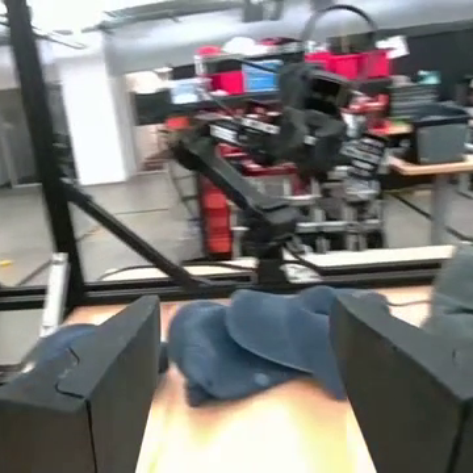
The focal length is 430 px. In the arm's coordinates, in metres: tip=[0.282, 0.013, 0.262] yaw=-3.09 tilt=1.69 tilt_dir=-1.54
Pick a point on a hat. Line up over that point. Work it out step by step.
Hat: pixel (227, 373)
Going straight down, the gripper lands: below the image
Gap right in the image ≈ -0.006 m
Gap up in the image ≈ 0.348 m
Image right, in the arm's axes = (cos(yaw), sin(yaw)) = (cos(-3.09), sin(-3.09)) = (-0.999, -0.052)
Image up, in the arm's axes = (-sin(yaw), cos(yaw)) = (0.052, -0.999)
Move = gap right * image right + gap up * image up = -0.006 * (-0.999, -0.052) + 0.348 * (0.052, -0.999) = (0.024, -0.347) m
New position = tip + move = (0.282, 0.013) + (0.024, -0.347) = (0.306, -0.334) m
Length of the move = sqrt(0.024^2 + (-0.347)^2) = 0.348 m
Lined up already (within 0.02 m)? 0.348 >= 0.02, so no
